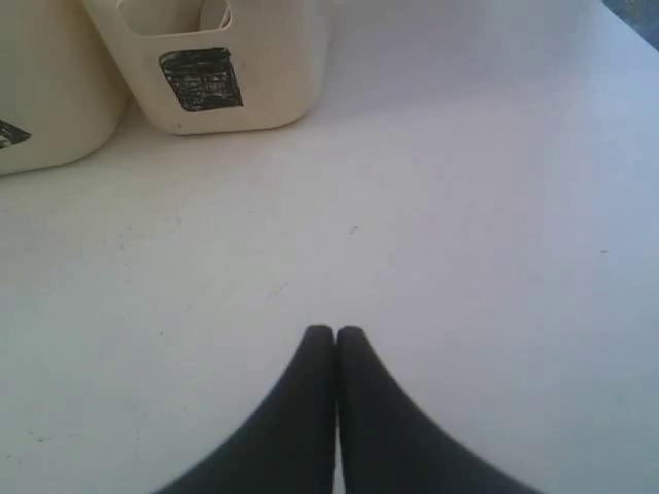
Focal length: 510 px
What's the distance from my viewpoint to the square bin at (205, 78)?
Approximately 39.3 centimeters
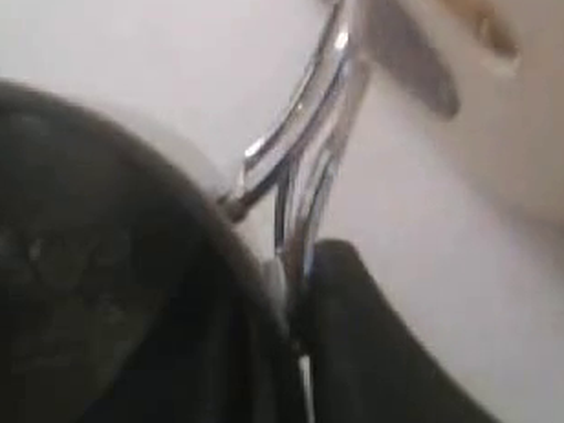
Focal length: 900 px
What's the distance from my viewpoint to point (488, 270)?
Approximately 28.7 centimeters
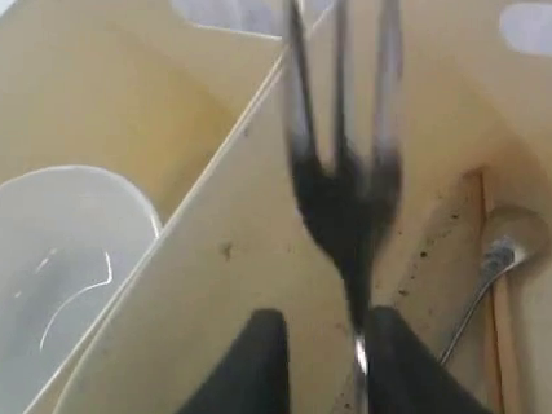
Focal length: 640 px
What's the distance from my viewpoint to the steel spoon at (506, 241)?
Approximately 30.4 centimeters
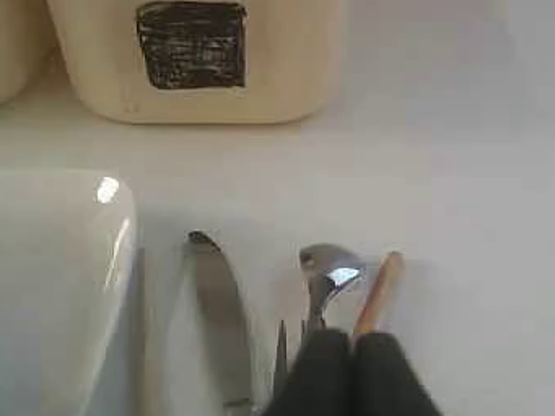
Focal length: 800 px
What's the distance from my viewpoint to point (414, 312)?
Approximately 35.0 centimeters
